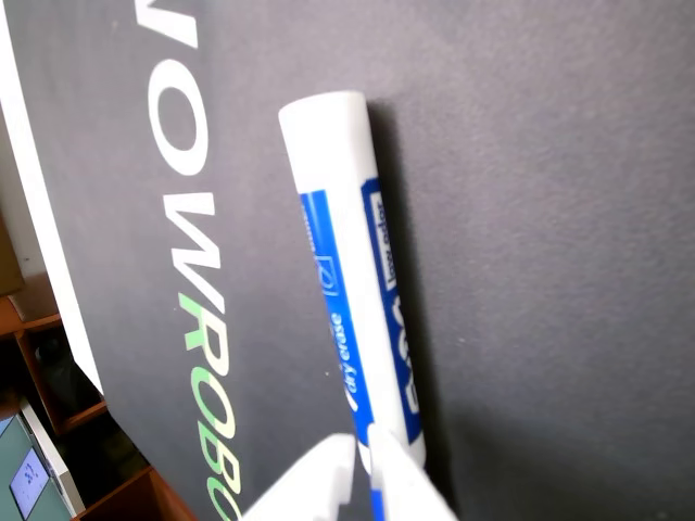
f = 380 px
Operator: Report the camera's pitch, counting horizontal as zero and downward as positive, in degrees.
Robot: 46
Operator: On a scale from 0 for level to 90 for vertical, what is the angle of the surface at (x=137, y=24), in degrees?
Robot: 0
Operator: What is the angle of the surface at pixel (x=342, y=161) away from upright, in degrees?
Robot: 41
